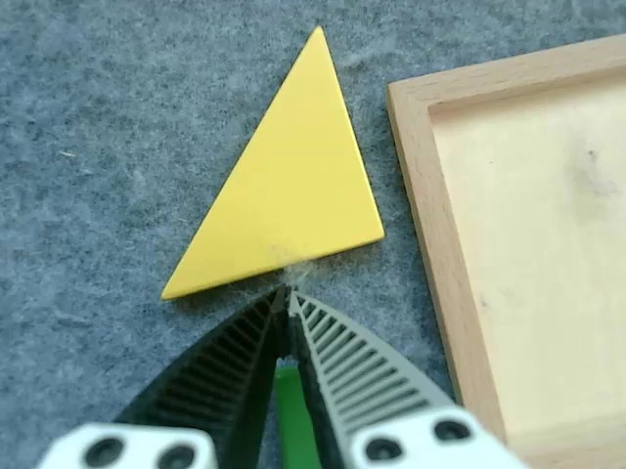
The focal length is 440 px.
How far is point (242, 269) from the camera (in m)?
0.128
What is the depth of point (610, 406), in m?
0.126
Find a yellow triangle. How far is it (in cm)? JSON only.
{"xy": [284, 187], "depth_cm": 12.9}
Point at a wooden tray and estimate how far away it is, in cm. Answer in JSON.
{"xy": [420, 194], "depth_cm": 13.0}
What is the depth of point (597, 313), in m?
0.129
